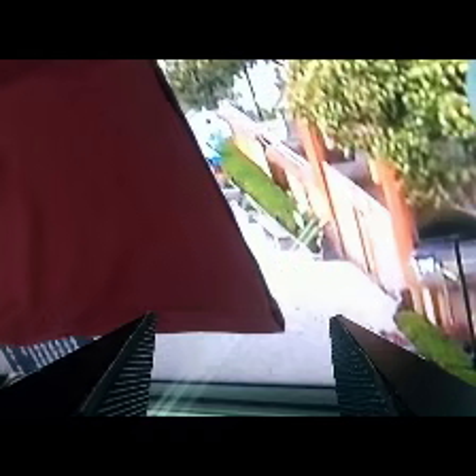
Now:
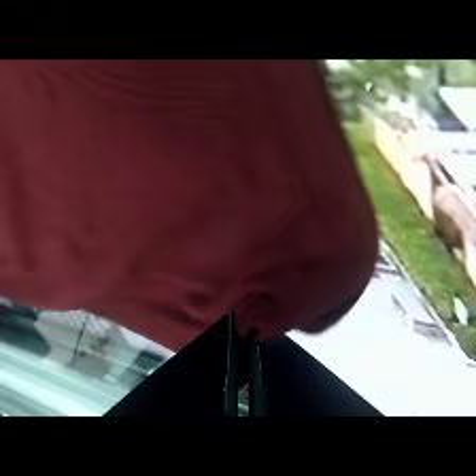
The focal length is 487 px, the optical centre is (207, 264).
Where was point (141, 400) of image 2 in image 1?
on the gripper
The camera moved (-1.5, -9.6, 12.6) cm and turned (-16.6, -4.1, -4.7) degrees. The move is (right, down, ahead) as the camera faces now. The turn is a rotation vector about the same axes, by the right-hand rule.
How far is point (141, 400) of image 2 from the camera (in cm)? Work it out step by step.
In image 1: it moves with the camera, so can't triangulate
Estimated depth ≈ 10.8 cm
